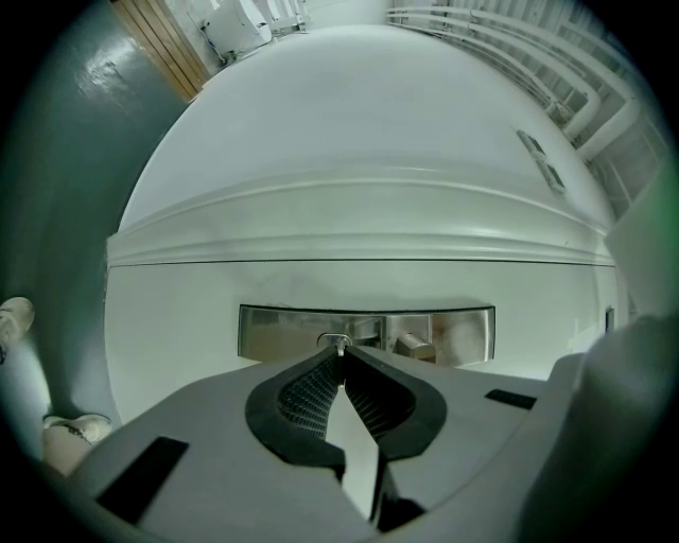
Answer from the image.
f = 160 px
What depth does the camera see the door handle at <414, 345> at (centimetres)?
Roughly 11.9 cm.
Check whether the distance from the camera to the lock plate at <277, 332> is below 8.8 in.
yes
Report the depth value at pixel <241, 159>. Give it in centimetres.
Around 22.7 cm.
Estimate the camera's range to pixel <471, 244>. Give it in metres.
Close to 0.168 m.
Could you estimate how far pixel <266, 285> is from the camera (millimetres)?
Around 186 mm.
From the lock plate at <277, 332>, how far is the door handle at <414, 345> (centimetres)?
The distance is about 14.3 cm.
